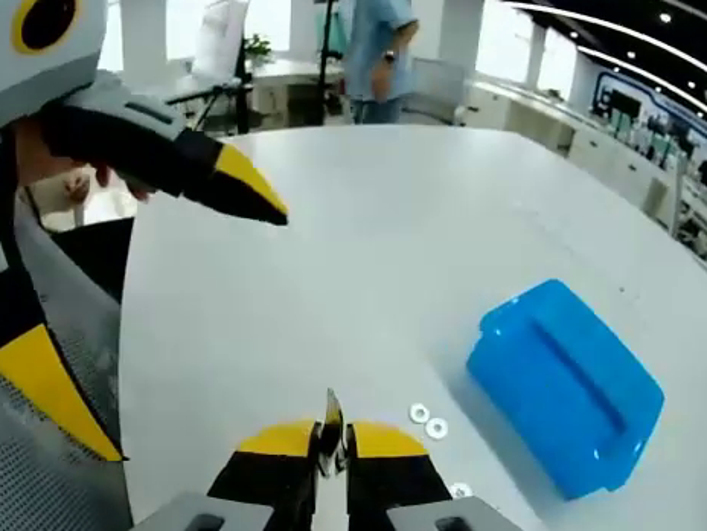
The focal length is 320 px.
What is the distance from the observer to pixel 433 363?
0.817 feet

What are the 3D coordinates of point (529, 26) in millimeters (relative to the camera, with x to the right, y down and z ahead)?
(3016, -3909, 3642)

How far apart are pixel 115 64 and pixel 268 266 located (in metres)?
4.681

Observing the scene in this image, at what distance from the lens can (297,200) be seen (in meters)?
0.430

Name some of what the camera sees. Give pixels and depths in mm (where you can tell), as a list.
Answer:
- blue container (569,386): 230 mm
- tweezers (334,409)
- desk (342,272): 324 mm
- washers (418,412): 214 mm

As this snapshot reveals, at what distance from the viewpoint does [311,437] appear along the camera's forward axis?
88 mm

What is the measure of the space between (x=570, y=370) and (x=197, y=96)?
79.9cm

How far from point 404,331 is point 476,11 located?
14.102 ft

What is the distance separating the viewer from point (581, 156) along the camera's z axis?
201.1cm

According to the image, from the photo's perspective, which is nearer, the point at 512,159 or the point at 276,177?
the point at 276,177

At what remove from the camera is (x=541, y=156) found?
809mm

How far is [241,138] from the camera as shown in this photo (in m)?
0.640

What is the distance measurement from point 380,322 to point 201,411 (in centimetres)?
16.4

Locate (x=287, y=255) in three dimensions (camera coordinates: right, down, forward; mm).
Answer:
(-70, -10, 336)

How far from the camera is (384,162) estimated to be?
57.1cm

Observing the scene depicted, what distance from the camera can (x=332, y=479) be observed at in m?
0.170

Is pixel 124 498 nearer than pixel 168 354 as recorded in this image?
Yes

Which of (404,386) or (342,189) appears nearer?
(404,386)
